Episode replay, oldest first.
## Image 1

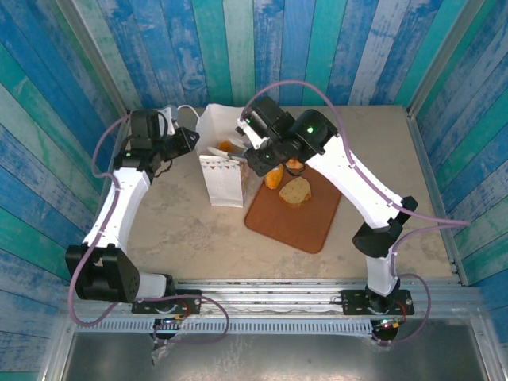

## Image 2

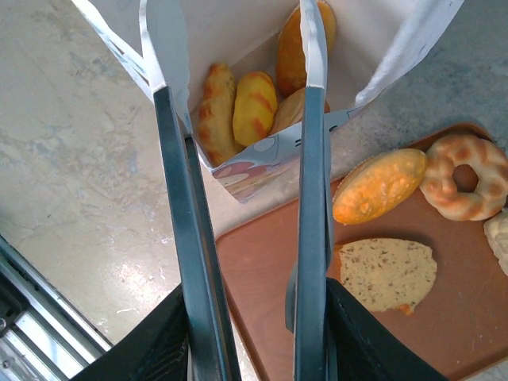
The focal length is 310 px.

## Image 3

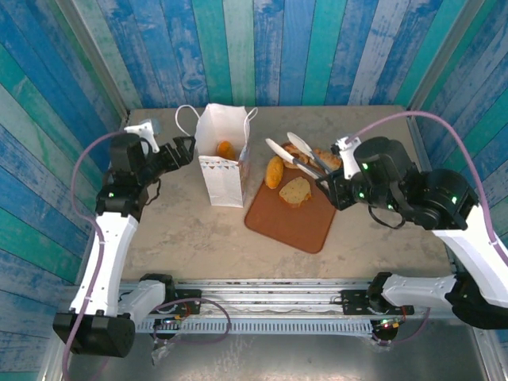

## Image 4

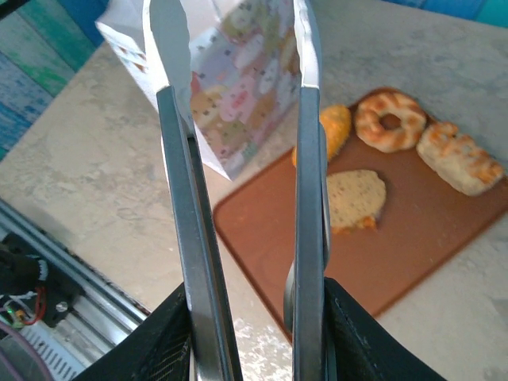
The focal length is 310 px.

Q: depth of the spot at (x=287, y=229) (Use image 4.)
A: 47.1 centimeters
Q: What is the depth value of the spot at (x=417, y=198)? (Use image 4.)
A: 45.2 centimeters
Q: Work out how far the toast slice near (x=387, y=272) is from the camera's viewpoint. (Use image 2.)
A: 35.3 centimeters
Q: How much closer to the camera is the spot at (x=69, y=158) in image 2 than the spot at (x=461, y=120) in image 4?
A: 8.2 centimeters
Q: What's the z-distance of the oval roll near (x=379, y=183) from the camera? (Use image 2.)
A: 33.2 centimeters
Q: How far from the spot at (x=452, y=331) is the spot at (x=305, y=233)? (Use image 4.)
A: 41.7 centimeters
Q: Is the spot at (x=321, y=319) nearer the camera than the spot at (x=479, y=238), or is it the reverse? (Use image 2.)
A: The spot at (x=321, y=319)
